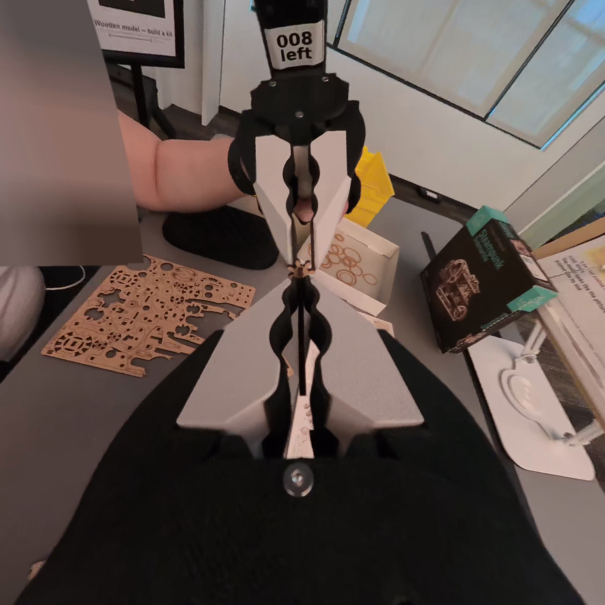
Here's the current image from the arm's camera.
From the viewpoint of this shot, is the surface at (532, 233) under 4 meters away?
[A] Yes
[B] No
A
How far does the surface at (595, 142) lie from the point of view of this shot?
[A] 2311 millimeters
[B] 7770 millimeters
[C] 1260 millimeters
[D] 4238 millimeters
A
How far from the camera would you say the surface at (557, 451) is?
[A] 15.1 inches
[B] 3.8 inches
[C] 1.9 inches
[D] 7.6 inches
A
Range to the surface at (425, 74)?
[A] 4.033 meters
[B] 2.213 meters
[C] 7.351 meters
B
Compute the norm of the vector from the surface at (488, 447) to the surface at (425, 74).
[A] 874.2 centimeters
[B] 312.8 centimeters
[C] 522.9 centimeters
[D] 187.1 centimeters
B
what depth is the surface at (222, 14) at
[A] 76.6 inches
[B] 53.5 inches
A
